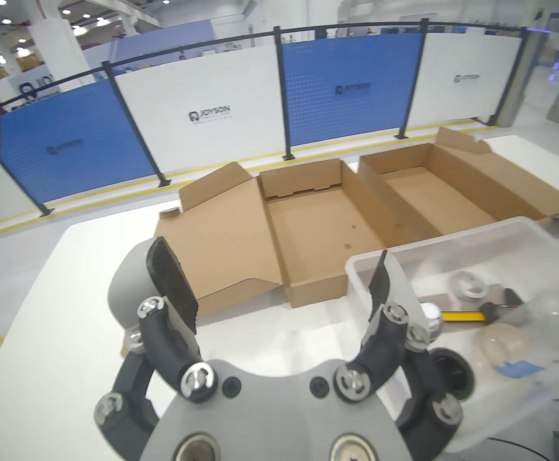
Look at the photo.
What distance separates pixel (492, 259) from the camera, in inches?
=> around 13.6 in
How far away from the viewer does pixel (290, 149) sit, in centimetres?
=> around 243.9 cm
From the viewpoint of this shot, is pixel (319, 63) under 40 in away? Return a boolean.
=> false
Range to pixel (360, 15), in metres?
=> around 2.099 m
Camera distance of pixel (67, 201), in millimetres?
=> around 2365 mm
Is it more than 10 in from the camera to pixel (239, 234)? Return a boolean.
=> true
